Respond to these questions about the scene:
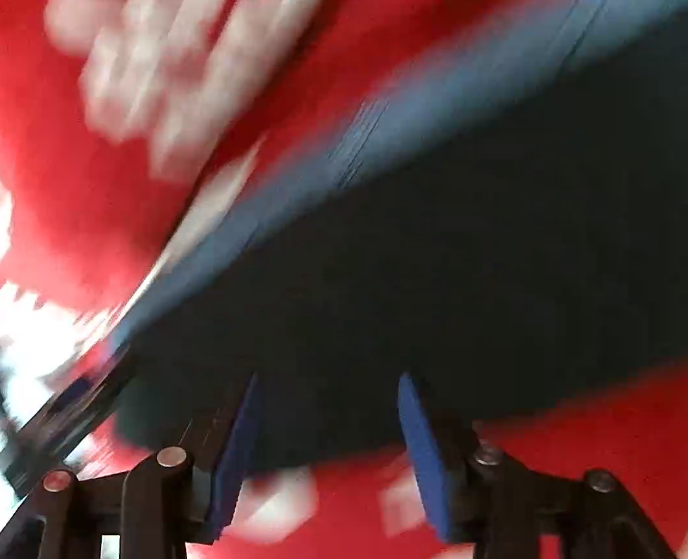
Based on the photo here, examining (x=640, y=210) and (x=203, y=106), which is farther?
(x=203, y=106)

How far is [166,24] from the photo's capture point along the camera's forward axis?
0.175 metres

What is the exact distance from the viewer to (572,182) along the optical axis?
0.130 metres

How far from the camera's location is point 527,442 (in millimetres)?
130

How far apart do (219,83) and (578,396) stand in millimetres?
245

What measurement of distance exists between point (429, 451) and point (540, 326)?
0.078 metres

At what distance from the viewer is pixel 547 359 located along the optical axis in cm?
13.3

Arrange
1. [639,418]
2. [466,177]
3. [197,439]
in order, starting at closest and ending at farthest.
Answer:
[197,439] → [639,418] → [466,177]

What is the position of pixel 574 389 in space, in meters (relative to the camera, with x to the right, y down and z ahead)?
(0.087, 0.041, 0.127)

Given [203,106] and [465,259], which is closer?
[465,259]

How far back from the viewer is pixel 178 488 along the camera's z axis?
2.66 inches

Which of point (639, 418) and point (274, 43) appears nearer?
point (639, 418)

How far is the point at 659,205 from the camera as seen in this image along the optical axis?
11.0 centimetres

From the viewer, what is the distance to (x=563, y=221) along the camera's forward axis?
5.22 inches

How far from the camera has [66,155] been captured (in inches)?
9.61

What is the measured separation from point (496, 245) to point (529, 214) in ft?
0.059

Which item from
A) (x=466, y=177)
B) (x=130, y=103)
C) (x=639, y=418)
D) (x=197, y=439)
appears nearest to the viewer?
(x=197, y=439)

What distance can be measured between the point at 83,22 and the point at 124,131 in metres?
0.087

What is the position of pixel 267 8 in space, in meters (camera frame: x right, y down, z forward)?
(-0.040, -0.146, 0.174)

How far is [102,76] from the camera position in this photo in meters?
0.197

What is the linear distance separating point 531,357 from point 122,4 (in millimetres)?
277

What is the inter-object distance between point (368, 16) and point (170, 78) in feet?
0.409

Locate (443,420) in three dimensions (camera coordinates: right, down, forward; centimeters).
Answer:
(2.4, 3.4, 9.0)
